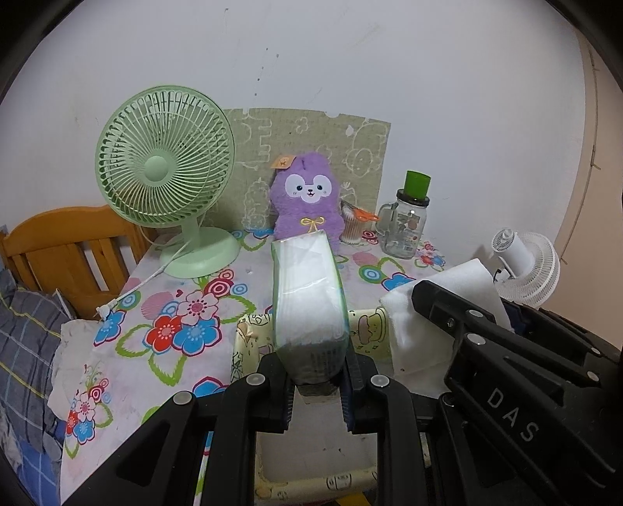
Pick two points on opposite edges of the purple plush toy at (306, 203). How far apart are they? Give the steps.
Physical size ≈ 12.2 cm
Opposite edges: (275, 208), (338, 200)
Size in the image = sqrt((338 - 275)^2 + (208 - 200)^2) = 64 px
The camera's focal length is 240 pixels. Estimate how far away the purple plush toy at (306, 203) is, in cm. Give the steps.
Depth = focal length * physical size / size in the image = 240 * 12.2 / 64 = 45.8 cm
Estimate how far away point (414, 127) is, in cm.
45.8
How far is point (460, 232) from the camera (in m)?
0.663
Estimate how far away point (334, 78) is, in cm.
37.6
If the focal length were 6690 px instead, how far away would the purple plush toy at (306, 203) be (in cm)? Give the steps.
Depth = focal length * physical size / size in the image = 6690 * 12.2 / 64 = 1275.3 cm
